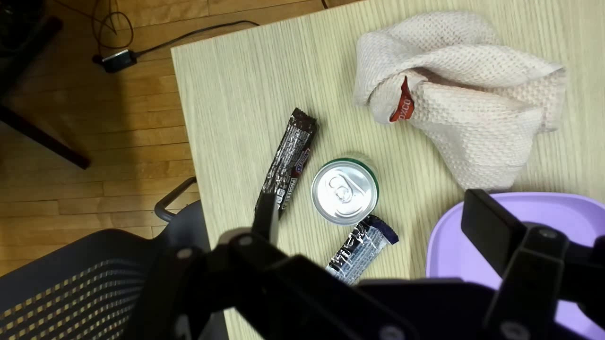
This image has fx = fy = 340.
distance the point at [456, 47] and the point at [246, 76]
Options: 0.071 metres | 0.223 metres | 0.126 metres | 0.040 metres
0.223 metres
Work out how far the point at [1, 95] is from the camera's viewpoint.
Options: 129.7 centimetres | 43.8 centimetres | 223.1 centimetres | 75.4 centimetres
129.7 centimetres
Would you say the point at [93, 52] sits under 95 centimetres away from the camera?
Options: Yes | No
No
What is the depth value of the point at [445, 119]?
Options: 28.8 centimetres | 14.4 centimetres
28.8 centimetres
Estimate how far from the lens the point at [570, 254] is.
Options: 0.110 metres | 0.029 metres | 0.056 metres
0.110 metres
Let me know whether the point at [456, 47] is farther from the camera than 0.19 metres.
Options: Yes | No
Yes
